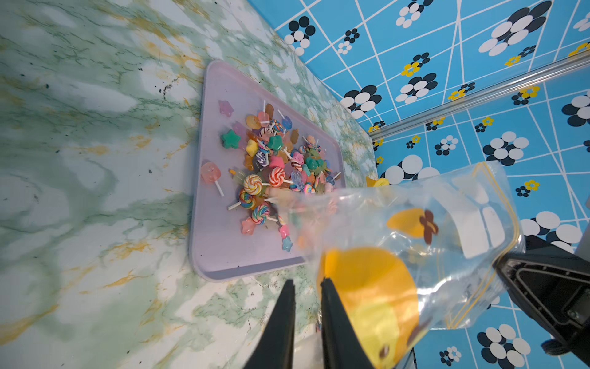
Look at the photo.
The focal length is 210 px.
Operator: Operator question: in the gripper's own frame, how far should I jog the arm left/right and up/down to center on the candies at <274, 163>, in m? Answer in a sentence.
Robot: It's 0.044 metres to the left and 0.034 metres down.
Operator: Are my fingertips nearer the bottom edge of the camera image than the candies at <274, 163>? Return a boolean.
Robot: True.
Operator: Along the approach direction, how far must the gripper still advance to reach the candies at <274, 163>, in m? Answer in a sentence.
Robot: That'd be 0.210 metres.
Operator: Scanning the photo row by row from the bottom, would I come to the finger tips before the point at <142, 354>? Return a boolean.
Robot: False.
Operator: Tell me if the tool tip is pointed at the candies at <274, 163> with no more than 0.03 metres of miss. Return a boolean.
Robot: false
